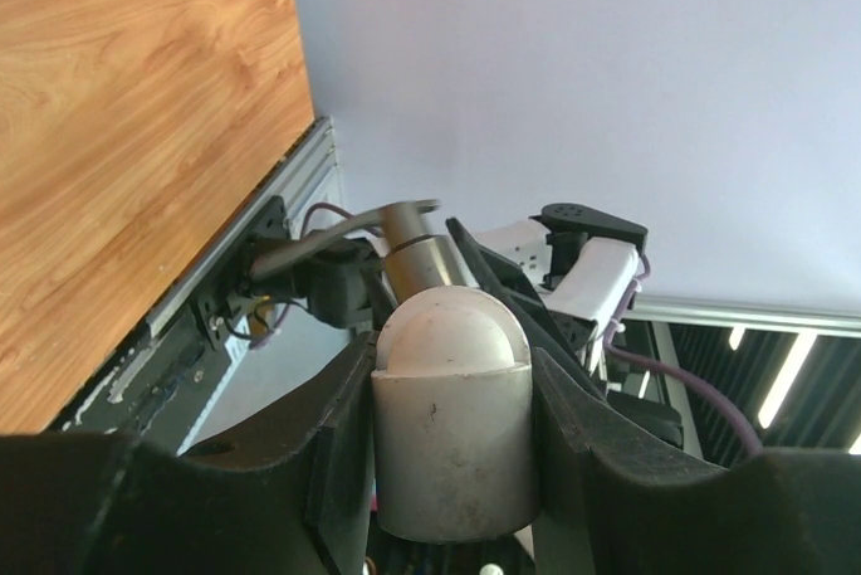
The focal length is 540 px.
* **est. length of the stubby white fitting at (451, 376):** 5 cm
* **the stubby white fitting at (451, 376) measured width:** 3 cm
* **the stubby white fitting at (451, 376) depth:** 10 cm
